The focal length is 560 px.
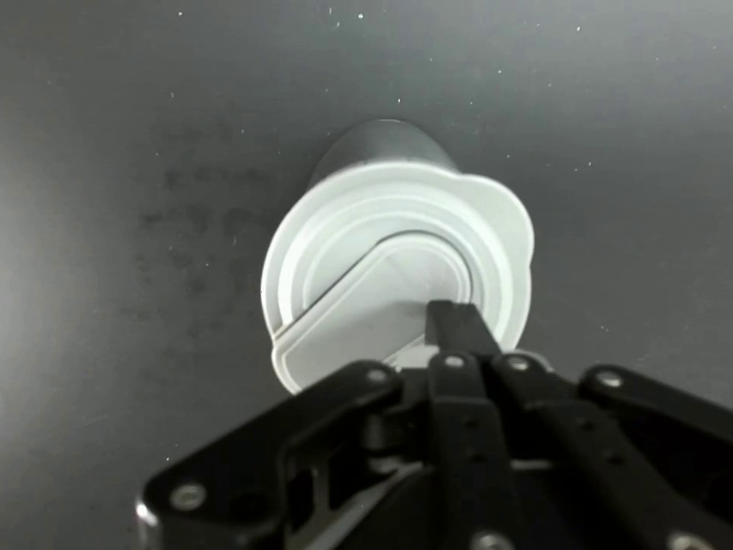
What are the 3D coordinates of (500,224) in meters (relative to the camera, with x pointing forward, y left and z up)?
(0.177, -0.042, 0.016)

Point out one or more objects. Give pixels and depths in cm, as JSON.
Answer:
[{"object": "button", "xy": [352, 325], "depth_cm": 18.5}]

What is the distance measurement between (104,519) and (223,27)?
0.437 meters

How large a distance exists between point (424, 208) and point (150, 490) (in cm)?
11.7

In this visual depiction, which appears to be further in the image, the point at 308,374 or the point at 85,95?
the point at 85,95

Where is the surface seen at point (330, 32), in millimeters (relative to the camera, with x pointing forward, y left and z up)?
(379, 25, 164)

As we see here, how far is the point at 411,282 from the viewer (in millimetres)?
181

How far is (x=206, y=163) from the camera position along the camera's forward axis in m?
0.407

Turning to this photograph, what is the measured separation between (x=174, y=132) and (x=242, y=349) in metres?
0.175

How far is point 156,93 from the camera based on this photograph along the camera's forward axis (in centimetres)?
39.2

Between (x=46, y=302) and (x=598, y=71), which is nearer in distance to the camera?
(x=598, y=71)

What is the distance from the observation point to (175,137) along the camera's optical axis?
40.1cm

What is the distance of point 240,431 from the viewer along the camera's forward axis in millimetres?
101

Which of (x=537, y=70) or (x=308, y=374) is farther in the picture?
(x=537, y=70)

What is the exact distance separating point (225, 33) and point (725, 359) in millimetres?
451

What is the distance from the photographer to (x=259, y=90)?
1.284ft

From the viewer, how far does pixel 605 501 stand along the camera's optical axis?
8.1 cm

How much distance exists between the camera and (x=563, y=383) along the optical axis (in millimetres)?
123
